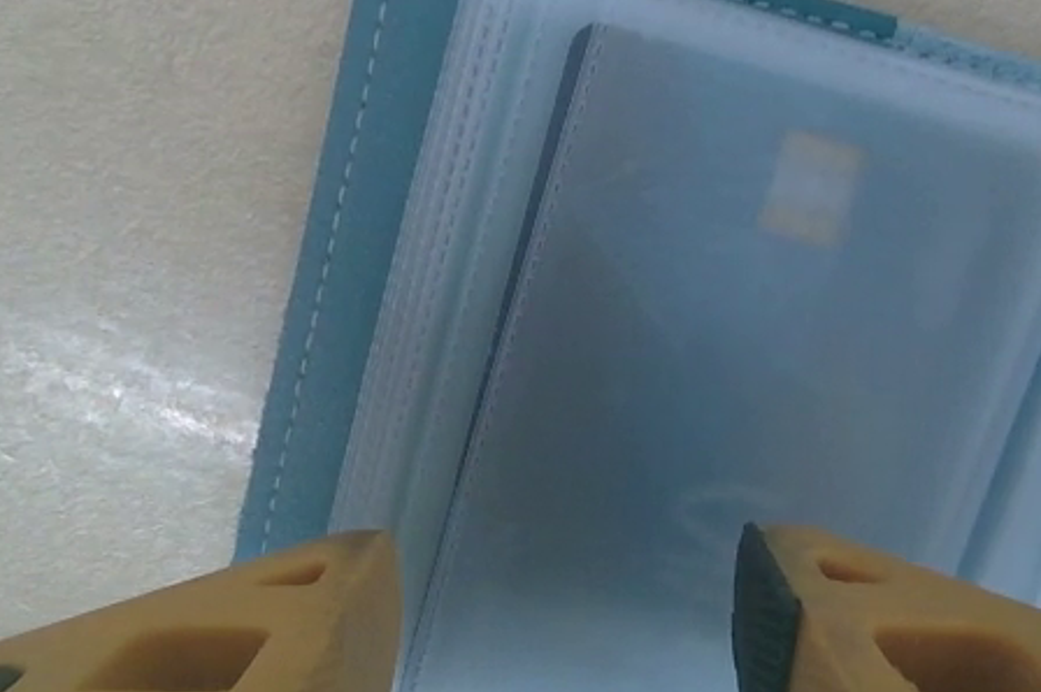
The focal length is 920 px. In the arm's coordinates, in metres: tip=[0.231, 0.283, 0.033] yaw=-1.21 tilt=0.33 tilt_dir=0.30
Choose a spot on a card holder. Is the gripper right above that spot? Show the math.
Card holder: pixel (324, 314)
Spot straight below the gripper: (572, 533)
Gap right in the picture ~ -0.029 m
Gap up in the picture ~ 0.024 m
Picture right, in the arm's axes = (cos(yaw), sin(yaw)) = (cos(-1.21), sin(-1.21)) = (0.353, -0.936)
Picture up, in the arm's axes = (-sin(yaw), cos(yaw)) = (0.936, 0.353)
Move = gap right * picture right + gap up * picture up = -0.029 * (0.353, -0.936) + 0.024 * (0.936, 0.353) = (0.012, 0.036) m
Target = tip + move = (0.231, 0.283) + (0.012, 0.036) = (0.243, 0.319) m
Length of the move = sqrt(0.012**2 + 0.036**2) = 0.038 m
Lined up (within 0.02 m)? 0.038 >= 0.02, so no
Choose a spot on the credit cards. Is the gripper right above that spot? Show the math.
Credit cards: pixel (758, 340)
Spot straight below the gripper: (572, 533)
Gap right in the picture ~ 0.020 m
Gap up in the picture ~ 0.022 m
Picture right, in the arm's axes = (cos(yaw), sin(yaw)) = (cos(-1.21), sin(-1.21)) = (0.353, -0.936)
Picture up, in the arm's axes = (-sin(yaw), cos(yaw)) = (0.936, 0.353)
Move = gap right * picture right + gap up * picture up = 0.020 * (0.353, -0.936) + 0.022 * (0.936, 0.353) = (0.028, -0.011) m
Target = tip + move = (0.231, 0.283) + (0.028, -0.011) = (0.259, 0.272) m
Length of the move = sqrt(0.028**2 + (-0.011)**2) = 0.030 m
Lined up (within 0.02 m)? 0.030 >= 0.02, so no
